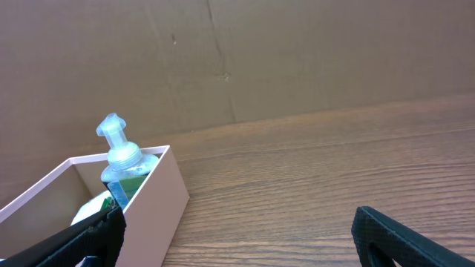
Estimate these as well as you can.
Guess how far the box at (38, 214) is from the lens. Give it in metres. 0.34 meters.
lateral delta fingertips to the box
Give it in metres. 0.28 meters left.
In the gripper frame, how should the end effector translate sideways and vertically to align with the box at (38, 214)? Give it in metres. 0.28 meters left and 0.18 meters down.
